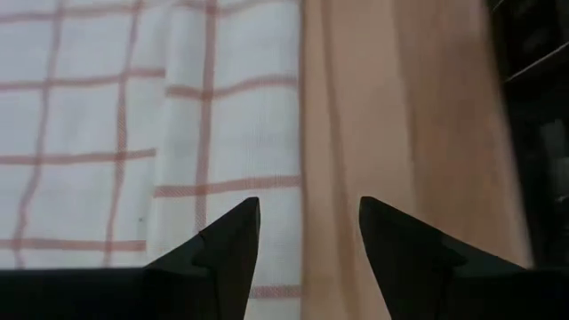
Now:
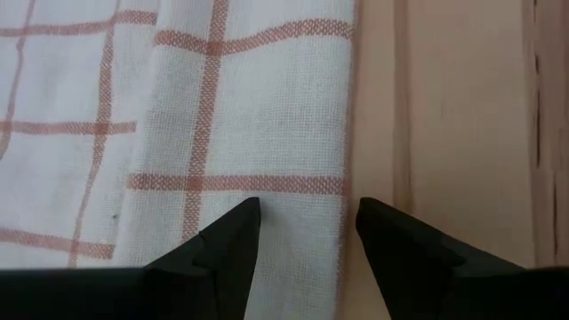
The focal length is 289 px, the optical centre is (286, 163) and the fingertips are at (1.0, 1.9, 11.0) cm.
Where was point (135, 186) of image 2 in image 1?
[160, 195]
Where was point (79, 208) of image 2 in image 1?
[109, 216]
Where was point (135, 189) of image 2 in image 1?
[160, 198]
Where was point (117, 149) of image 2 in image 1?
[136, 170]
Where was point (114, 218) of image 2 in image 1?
[140, 220]
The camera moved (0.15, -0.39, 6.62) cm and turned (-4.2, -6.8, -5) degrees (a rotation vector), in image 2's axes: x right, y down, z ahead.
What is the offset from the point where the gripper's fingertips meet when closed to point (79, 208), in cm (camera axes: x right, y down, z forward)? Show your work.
Same point in image 1: (109, 216)
Lens distortion: small
With the camera's turn undone = (109, 216) rotated by (4.2, 6.8, 5) degrees = (152, 179)
Shift in x = 152 - 79 = 73 px
Pixels from centre = 152 - 286 = -134 px
Depth = (focal length · move right - pixels from centre · move ahead) / shift = (289 · 0.15 - (-134) · 6.62) / 73 = (43.35 - (-887.08)) / 73 = 930.43 / 73 = 12.7 cm
Right of the camera = (x - centre x) · depth / focal length = (79 - 286) · 12.7 / 289 = -9.1 cm
Down from the camera = (y - centre y) · depth / focal length = (208 - 163) · 12.7 / 289 = 2.0 cm
From the fingertips = (right, down, depth) - fingertips = (-9.1, 2.0, 12.7) - (1.0, 1.9, 11.0) = (-10.1, 0.1, 1.7) cm
Is that point where the fingertips would close? no
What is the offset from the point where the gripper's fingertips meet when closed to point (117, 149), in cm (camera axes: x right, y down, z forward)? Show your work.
Same point in image 1: (136, 170)
Lens distortion: small
With the camera's turn undone = (136, 170) rotated by (4.2, 6.8, 5) degrees = (178, 138)
Shift in x = 178 - 117 = 61 px
Pixels from centre = 178 - 286 = -108 px
Depth = (focal length · move right - pixels from centre · move ahead) / shift = (289 · 0.15 - (-108) · 6.62) / 61 = (43.35 - (-714.96)) / 61 = 758.31 / 61 = 12.4 cm
Right of the camera = (x - centre x) · depth / focal length = (117 - 286) · 12.4 / 289 = -7.3 cm
Down from the camera = (y - centre y) · depth / focal length = (149 - 163) · 12.4 / 289 = -0.6 cm
From the fingertips = (right, down, depth) - fingertips = (-7.3, -0.6, 12.4) - (1.0, 1.9, 11.0) = (-8.3, -2.5, 1.4) cm
Is that point where the fingertips would close? no
